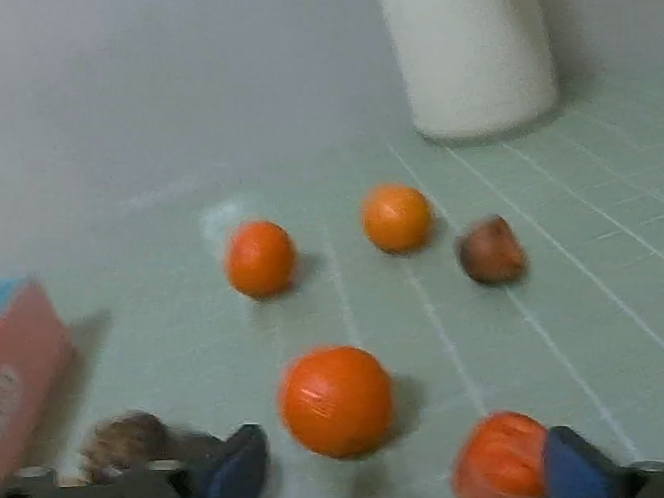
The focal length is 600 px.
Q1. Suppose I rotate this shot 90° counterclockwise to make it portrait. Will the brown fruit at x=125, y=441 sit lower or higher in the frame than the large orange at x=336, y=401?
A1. lower

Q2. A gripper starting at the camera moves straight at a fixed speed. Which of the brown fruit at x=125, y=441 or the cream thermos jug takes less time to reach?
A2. the brown fruit

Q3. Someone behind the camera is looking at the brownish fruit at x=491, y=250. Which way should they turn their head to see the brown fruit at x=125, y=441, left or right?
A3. left

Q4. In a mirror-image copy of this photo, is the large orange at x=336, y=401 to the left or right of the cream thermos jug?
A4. right

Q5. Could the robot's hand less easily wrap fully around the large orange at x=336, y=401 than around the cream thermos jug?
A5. no

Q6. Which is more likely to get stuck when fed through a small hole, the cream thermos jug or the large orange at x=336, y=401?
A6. the cream thermos jug

